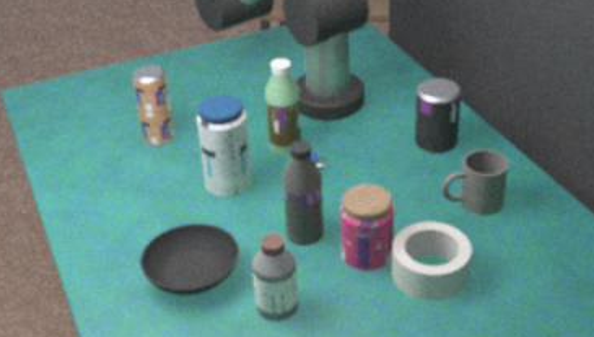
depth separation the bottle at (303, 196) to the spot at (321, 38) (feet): 0.7
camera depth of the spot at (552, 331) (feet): 3.7
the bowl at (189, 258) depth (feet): 4.2
